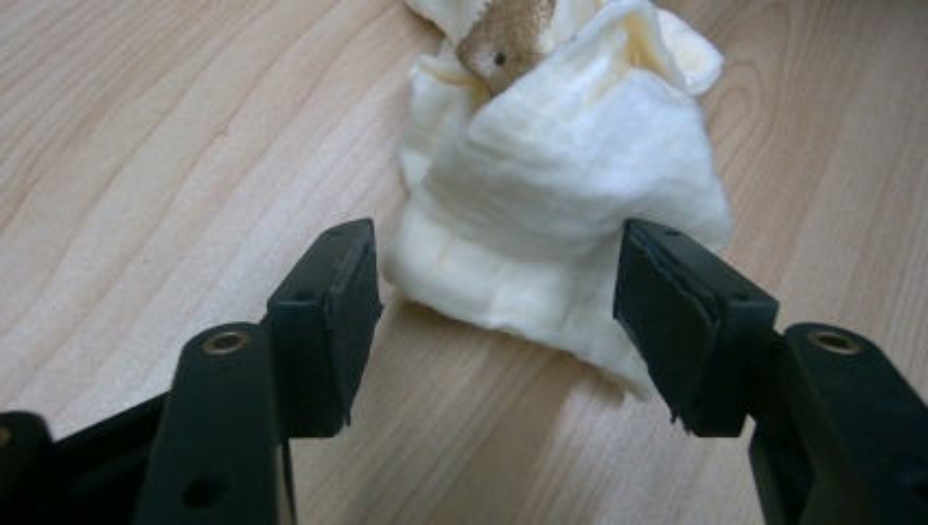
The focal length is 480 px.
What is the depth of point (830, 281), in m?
0.135
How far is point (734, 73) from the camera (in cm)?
16.3
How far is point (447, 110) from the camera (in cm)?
11.3
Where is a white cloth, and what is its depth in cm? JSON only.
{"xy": [561, 158], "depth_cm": 8.1}
